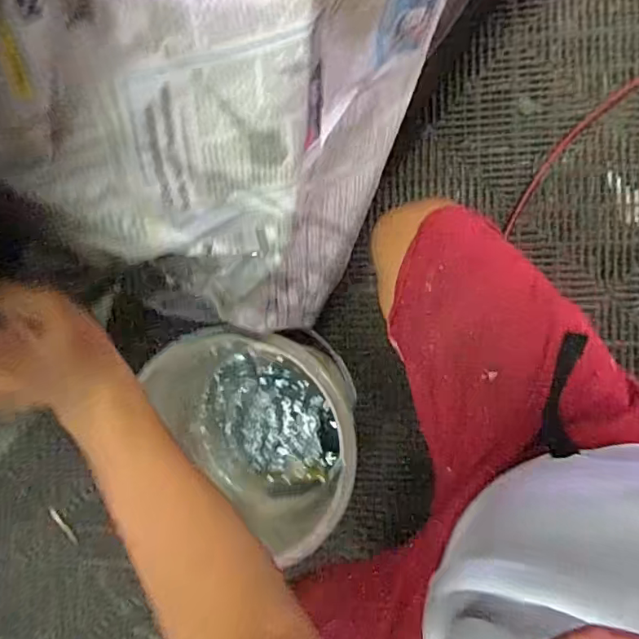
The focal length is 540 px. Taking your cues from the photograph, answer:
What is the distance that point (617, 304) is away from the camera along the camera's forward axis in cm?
86.5

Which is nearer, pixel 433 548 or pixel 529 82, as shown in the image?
pixel 433 548

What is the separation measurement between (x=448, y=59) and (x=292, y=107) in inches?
27.05

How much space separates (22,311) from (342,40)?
307mm

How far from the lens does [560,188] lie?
2.905ft

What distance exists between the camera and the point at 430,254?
60.0 centimetres

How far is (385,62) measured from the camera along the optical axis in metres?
0.541

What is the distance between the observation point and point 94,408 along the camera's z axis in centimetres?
37.9

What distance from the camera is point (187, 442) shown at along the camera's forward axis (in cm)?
86.1

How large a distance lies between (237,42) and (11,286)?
0.192m

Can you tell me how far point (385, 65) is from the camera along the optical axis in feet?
1.780

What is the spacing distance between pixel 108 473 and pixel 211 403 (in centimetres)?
49.8

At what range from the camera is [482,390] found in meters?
0.578

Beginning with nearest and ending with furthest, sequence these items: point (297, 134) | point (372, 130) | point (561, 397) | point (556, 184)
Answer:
1. point (297, 134)
2. point (561, 397)
3. point (372, 130)
4. point (556, 184)

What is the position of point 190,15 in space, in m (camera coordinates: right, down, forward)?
(-0.064, -0.151, 0.267)

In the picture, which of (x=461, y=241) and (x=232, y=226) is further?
(x=461, y=241)

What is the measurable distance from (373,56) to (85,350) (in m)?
0.369

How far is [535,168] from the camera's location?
0.895m

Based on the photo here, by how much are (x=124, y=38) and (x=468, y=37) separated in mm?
800

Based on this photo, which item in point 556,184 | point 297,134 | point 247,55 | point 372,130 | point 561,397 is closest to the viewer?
point 247,55

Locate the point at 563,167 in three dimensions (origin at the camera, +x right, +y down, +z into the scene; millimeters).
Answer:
(401, -250, 883)

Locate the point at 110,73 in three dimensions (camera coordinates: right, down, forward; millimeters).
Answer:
(-101, -119, 259)

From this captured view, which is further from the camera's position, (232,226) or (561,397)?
(561,397)
